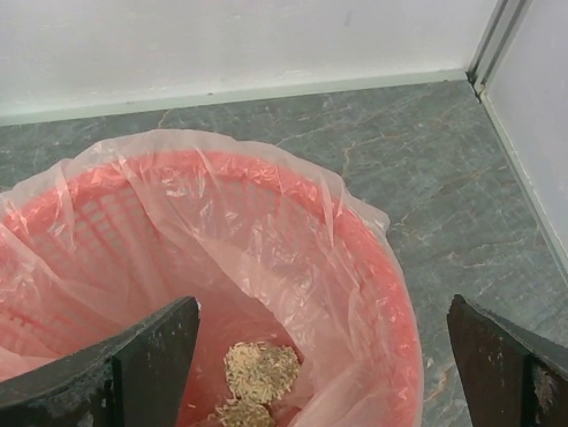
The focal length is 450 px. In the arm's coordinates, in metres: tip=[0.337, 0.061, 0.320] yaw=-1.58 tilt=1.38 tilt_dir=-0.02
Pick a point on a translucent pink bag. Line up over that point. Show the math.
Translucent pink bag: pixel (157, 217)
Spot straight below the gripper: (310, 388)
Gap right in the picture: about -0.101 m
Gap up in the picture: about 0.108 m
Picture right, in the arm's axes = (cos(yaw), sin(yaw)) = (cos(-1.58), sin(-1.58)) = (-0.009, -1.000)
Picture up, in the arm's axes = (-sin(yaw), cos(yaw)) = (1.000, -0.009)
Move = gap right * picture right + gap up * picture up = -0.101 * (-0.009, -1.000) + 0.108 * (1.000, -0.009) = (0.109, 0.100) m
Target = tip + move = (0.337, 0.061) + (0.109, 0.100) = (0.446, 0.161) m
Distance to move = sqrt(0.109^2 + 0.100^2) = 0.148 m
Already lined up (within 0.02 m)? 0.148 >= 0.02, so no
